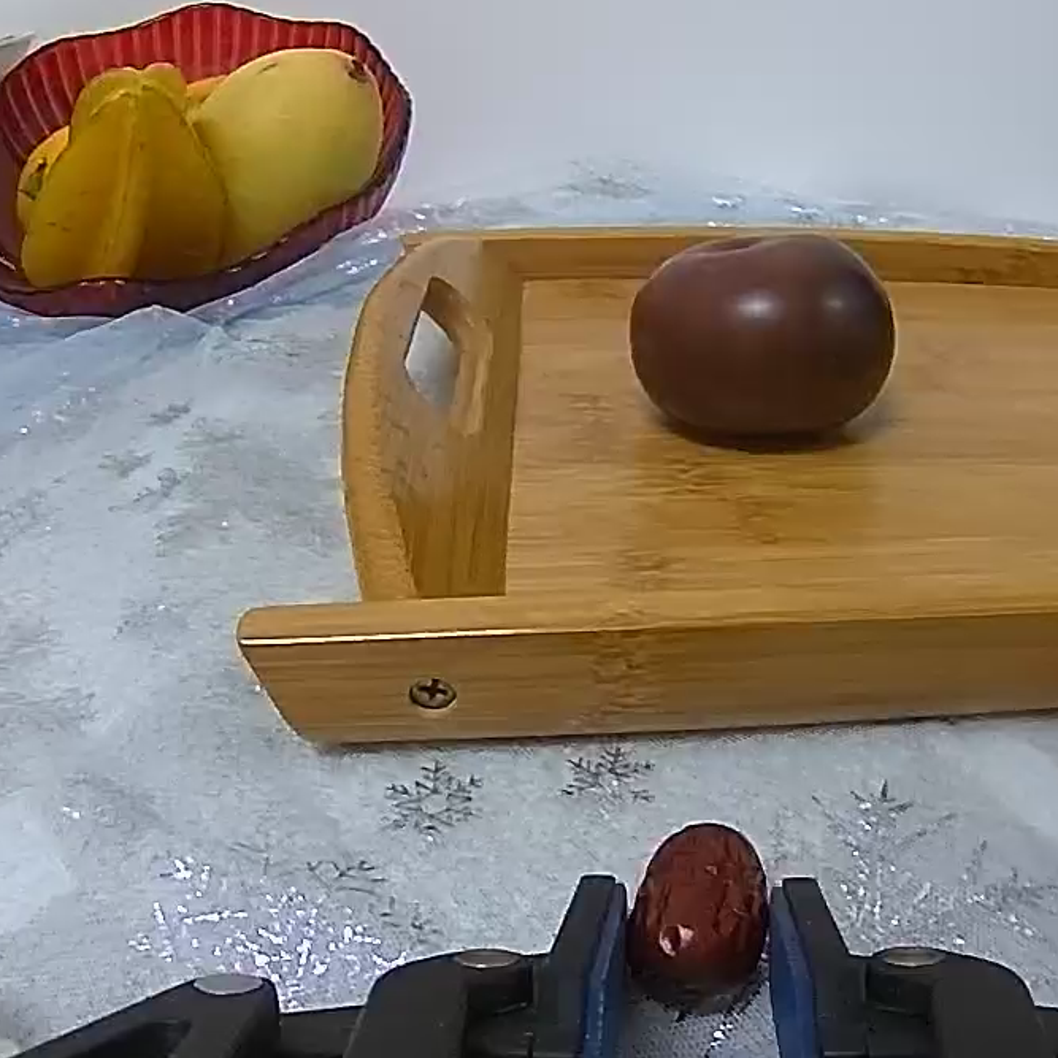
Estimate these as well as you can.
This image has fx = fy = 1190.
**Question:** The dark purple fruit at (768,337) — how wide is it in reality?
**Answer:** Around 64 millimetres.

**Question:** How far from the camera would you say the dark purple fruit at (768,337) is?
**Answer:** Around 272 millimetres.

